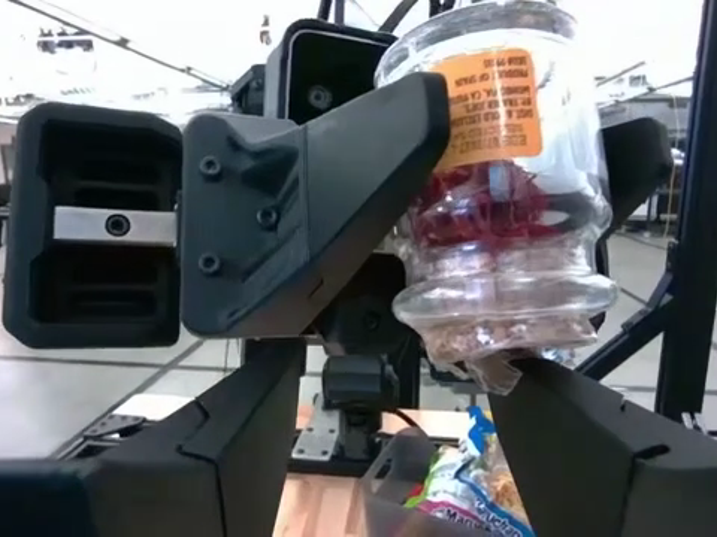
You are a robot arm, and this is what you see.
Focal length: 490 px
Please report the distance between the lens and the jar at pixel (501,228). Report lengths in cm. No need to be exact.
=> Roughly 8 centimeters.
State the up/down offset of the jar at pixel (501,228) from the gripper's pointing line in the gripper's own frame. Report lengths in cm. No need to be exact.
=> 4 centimeters up.
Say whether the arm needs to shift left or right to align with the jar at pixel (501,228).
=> Right.
